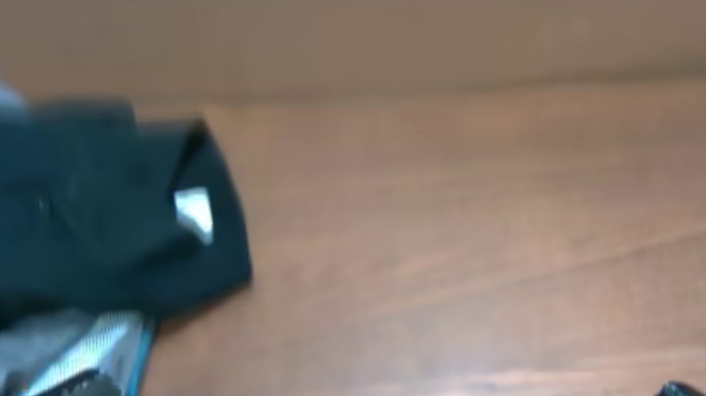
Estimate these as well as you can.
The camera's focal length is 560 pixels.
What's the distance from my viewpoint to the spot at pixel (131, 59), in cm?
59.4 centimetres, roughly.
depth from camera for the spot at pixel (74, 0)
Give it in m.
Roughly 0.540 metres.
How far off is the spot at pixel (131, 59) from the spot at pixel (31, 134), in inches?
That's roughly 8.5 inches.
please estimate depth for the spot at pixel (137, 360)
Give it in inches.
15.5 inches from the camera.
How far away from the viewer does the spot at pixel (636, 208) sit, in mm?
I'd say 537 millimetres.
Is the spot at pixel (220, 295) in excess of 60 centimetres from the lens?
No.
